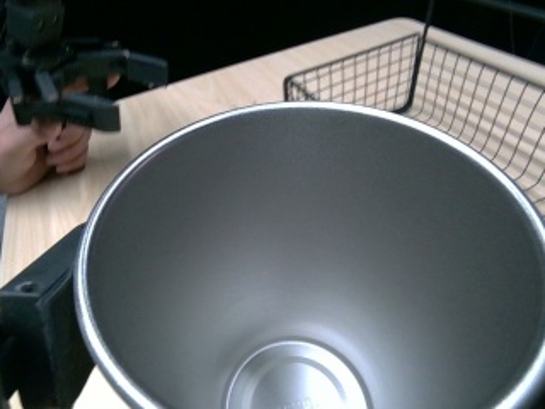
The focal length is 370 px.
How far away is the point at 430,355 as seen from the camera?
0.292ft

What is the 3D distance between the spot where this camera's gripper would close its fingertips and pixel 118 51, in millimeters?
308

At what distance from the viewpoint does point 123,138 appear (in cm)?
41.2

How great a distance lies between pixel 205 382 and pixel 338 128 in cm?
7.2

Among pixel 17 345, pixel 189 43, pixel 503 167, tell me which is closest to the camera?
pixel 17 345

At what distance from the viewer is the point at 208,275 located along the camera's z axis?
9.6 cm

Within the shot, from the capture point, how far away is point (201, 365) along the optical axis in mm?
95

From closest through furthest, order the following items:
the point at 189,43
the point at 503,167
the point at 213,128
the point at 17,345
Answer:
the point at 17,345, the point at 213,128, the point at 503,167, the point at 189,43

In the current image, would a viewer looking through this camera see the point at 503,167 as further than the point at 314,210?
Yes

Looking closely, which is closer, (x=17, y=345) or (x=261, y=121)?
(x=17, y=345)

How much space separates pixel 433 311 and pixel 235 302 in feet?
0.17

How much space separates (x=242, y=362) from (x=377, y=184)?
6.5 cm

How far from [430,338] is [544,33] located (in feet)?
5.71

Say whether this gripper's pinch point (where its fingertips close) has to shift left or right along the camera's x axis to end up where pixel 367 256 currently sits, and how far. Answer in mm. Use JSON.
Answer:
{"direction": "right", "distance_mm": 24}

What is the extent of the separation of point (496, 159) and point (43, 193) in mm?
424

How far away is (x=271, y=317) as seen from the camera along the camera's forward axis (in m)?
0.11

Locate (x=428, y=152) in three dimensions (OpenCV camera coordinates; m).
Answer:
(0.032, -0.011, 0.080)

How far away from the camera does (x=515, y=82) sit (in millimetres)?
428

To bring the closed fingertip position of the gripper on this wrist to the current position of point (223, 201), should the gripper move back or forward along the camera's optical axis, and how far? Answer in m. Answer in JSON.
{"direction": "back", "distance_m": 0.021}

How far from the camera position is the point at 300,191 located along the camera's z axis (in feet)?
0.31

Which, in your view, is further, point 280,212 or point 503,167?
point 503,167

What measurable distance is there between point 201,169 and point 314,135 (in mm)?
27

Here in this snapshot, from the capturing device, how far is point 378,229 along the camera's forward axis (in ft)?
0.32

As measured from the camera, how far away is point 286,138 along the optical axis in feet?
0.29

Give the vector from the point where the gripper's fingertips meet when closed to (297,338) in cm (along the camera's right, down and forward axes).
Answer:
(0.7, 3.6, 0.6)

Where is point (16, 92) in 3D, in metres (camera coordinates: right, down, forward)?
(-0.183, -0.080, 0.250)

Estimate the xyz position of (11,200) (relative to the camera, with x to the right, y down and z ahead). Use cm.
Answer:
(-25.9, -0.4, 34.8)
